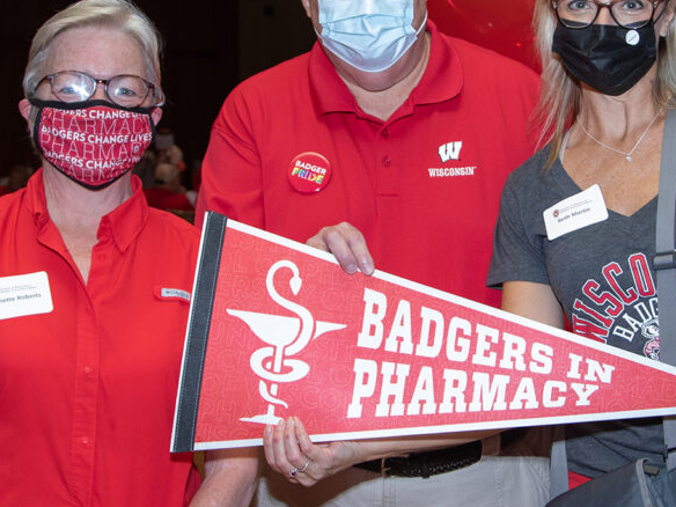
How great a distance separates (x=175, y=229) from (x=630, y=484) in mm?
771

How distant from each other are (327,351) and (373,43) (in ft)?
1.84

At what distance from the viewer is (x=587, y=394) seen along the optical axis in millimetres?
1543

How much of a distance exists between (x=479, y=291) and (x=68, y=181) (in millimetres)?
705

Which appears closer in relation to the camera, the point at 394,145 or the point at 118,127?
the point at 118,127

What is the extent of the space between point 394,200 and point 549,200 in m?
0.29

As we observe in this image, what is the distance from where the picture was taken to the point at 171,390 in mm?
1588

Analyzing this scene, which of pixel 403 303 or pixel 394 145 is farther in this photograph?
pixel 394 145

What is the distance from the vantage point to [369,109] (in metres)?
1.90

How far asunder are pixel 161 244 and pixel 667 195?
0.75 metres

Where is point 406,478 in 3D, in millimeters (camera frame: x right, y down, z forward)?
(113, 368, 1787)

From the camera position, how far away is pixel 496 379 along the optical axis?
1.58 metres

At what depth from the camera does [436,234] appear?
183 centimetres

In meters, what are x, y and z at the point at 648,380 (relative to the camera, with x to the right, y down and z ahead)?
(0.44, 0.18, 1.51)

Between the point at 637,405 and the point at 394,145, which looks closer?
the point at 637,405

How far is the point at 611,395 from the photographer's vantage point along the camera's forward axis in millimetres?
1529

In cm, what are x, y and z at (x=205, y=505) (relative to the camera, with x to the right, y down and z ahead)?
(-19, 36, 159)

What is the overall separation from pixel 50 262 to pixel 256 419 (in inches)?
14.6

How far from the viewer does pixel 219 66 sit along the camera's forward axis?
18340mm

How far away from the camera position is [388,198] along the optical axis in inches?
72.8

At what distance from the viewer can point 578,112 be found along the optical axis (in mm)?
1812
